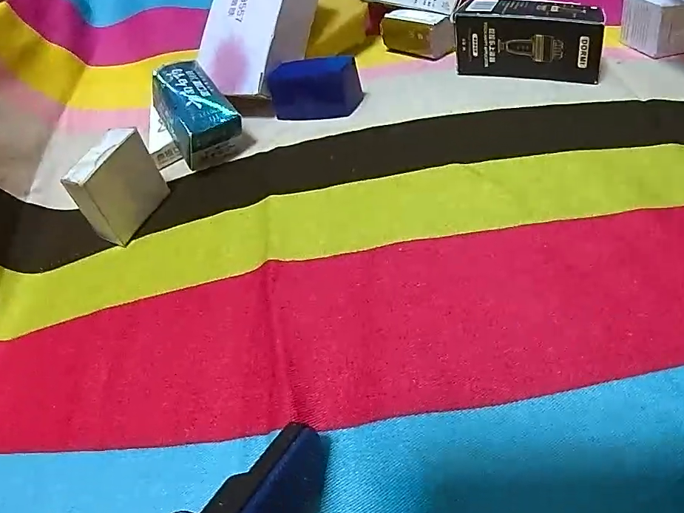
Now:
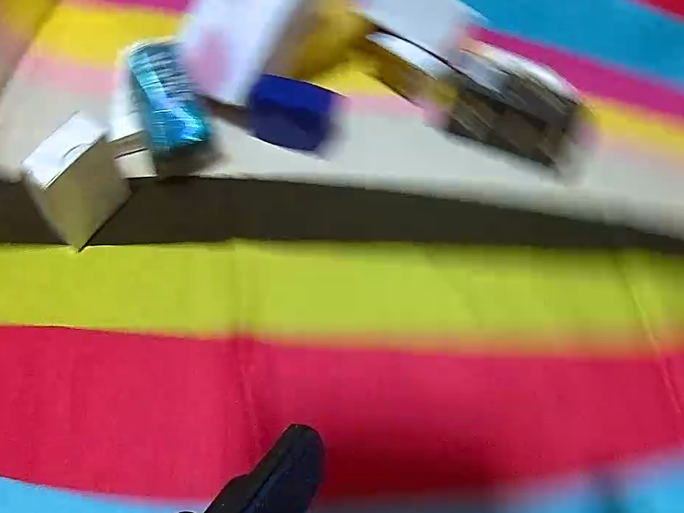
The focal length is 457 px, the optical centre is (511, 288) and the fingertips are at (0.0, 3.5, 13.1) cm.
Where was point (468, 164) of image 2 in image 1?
[492, 89]
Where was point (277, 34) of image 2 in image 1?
[286, 25]
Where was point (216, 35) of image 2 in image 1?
[229, 41]
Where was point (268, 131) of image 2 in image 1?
[293, 112]
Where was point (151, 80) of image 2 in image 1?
[172, 86]
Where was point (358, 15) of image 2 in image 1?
[362, 0]
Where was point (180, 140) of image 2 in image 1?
[205, 125]
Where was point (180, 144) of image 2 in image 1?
[207, 130]
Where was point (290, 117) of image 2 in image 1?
[313, 95]
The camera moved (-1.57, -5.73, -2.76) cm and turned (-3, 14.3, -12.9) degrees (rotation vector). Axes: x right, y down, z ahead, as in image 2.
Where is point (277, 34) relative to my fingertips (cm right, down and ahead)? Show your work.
In image 1: (286, 25)
Lens distortion: too large to triangulate
Depth ≈ 18.1 cm
Right of the camera ≈ -11.7 cm
Down from the camera ≈ -12.8 cm
From the fingertips = (right, down, depth) − fingertips = (-11.7, -12.8, 18.1) − (0.0, 3.5, 13.1) = (-11.7, -16.3, 5.0) cm
Would closing now pinch that exact spot? no
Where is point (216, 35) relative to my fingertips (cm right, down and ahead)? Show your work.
In image 1: (229, 41)
Lens distortion: too large to triangulate
Depth ≈ 17.6 cm
Right of the camera ≈ -15.6 cm
Down from the camera ≈ -13.4 cm
From the fingertips = (right, down, depth) − fingertips = (-15.6, -13.4, 17.6) − (0.0, 3.5, 13.1) = (-15.6, -16.9, 4.5) cm
Would closing now pinch that exact spot? no
